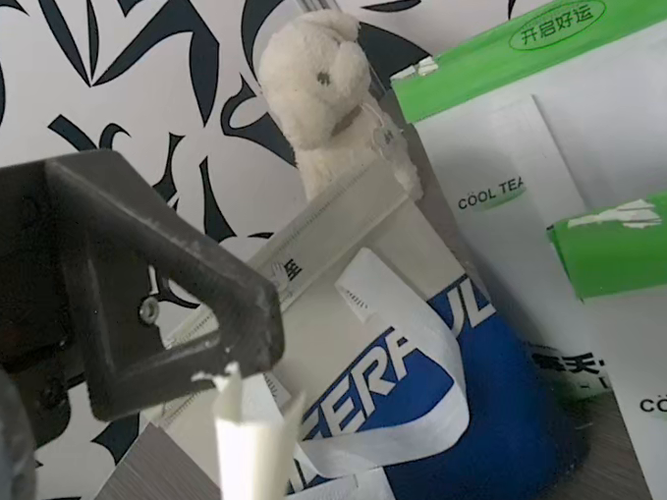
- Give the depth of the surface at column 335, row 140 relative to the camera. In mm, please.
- 697 millimeters.
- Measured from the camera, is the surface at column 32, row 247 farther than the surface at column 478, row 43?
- No.
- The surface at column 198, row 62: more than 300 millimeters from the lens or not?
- Yes.
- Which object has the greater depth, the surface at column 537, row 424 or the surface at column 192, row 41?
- The surface at column 192, row 41.
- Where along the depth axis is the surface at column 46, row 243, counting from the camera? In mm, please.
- 162 millimeters.
